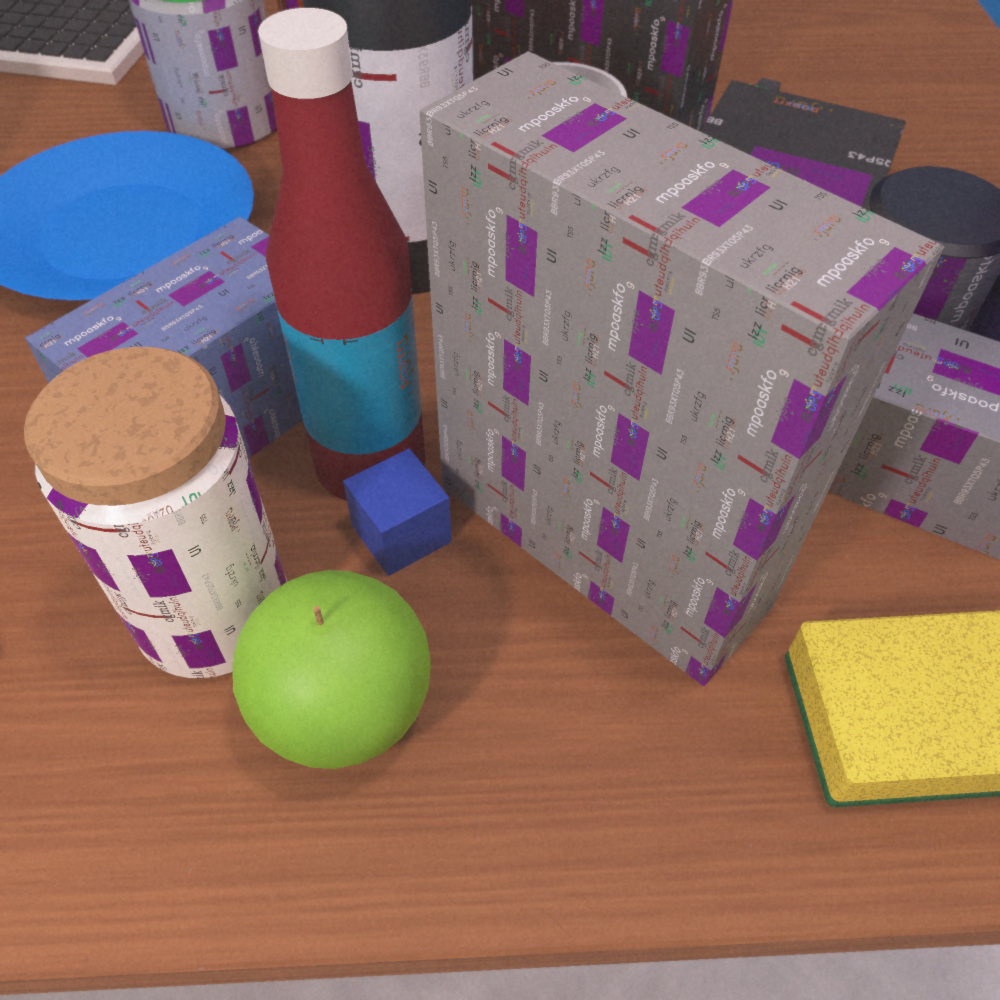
Find the depth of the jar seen at (x=157, y=501). (in mm) Reply in plain English.
I'd estimate 324 millimeters.
Along the viewing direction, how far away is the cube seen at (x=399, y=511), in mm? Reply in plain English.
Somewhere near 435 millimeters.
How far from the plate seen at (x=112, y=209) is pixel (x=21, y=441), in mm? Reply in plain English.
roughly 205 millimeters
What's the depth of the plate seen at (x=112, y=209) in this frame, in mm? Reply in plain English.
Estimated at 628 millimeters.
